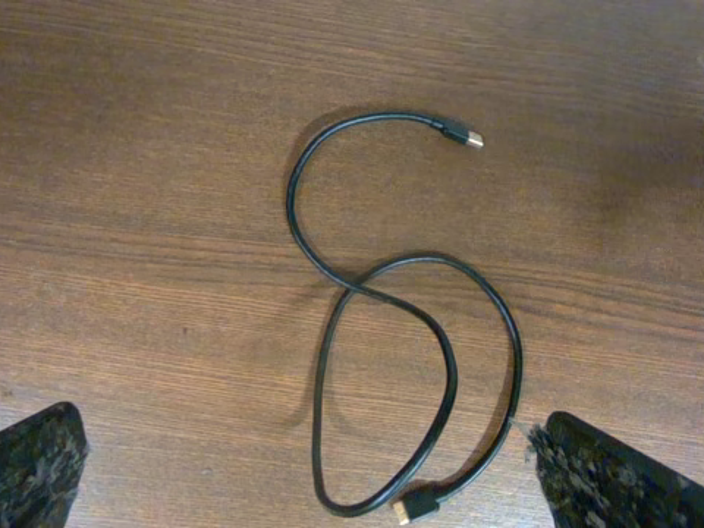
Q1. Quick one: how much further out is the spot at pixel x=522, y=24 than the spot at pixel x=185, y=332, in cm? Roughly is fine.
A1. 7 cm

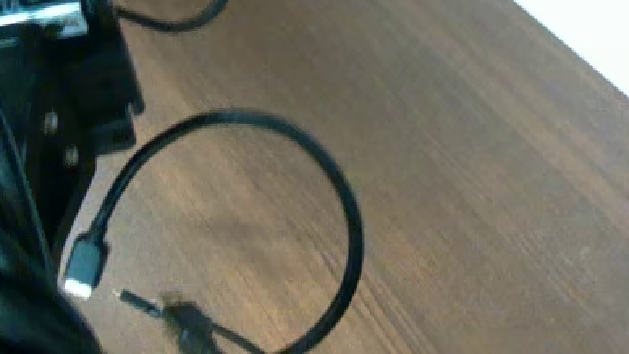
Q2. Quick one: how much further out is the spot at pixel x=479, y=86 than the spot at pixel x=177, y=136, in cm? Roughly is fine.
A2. 9 cm

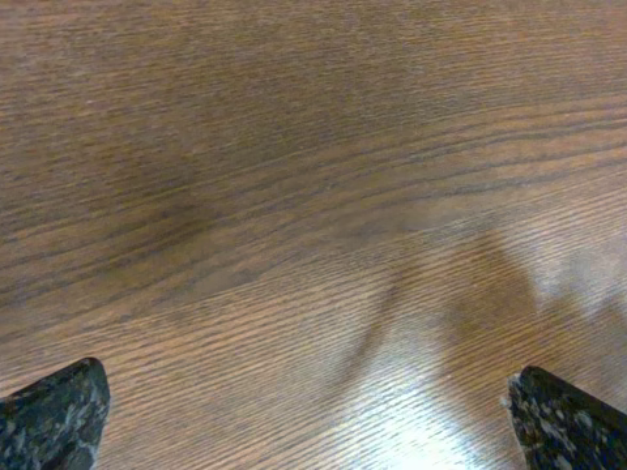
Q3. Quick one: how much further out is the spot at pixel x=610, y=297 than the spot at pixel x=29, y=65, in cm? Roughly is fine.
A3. 9 cm

